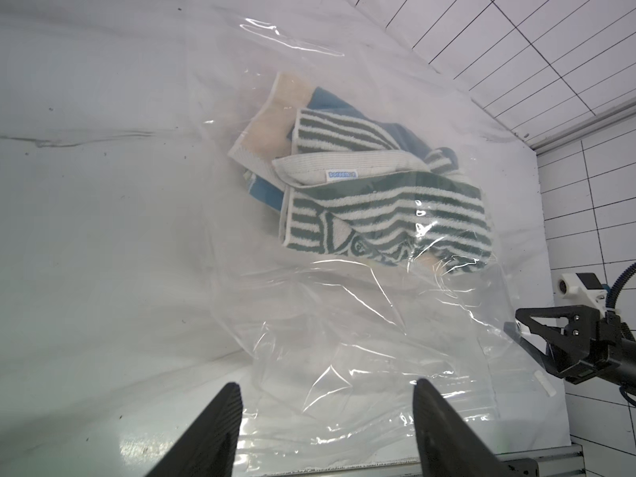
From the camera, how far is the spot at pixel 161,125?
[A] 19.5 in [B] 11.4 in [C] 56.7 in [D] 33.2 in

B

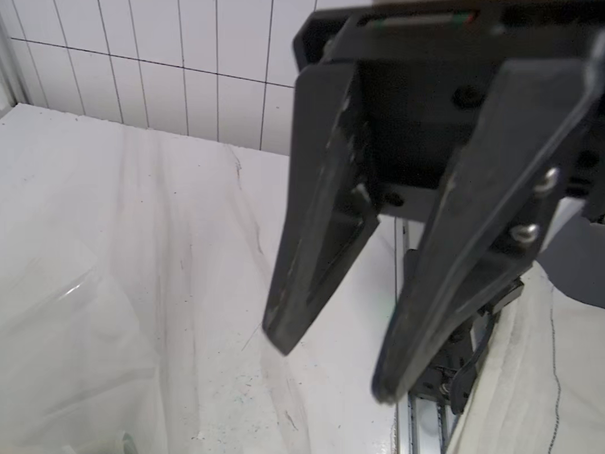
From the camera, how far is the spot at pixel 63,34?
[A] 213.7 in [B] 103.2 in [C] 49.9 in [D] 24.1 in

D

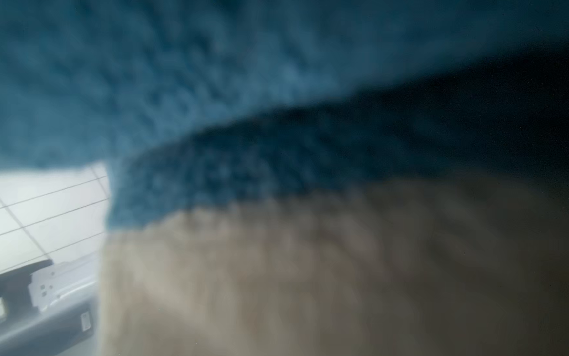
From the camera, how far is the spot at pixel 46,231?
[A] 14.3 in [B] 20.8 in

B

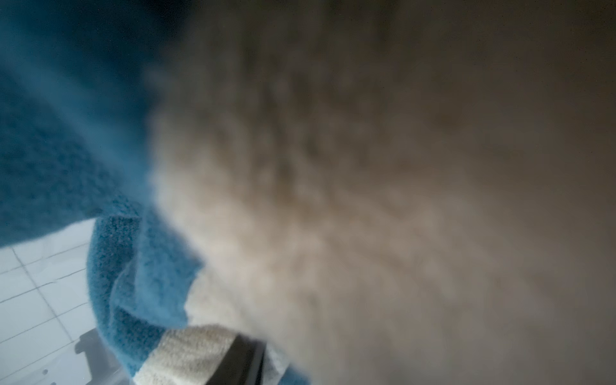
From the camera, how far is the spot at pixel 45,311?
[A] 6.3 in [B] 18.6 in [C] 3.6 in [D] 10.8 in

B

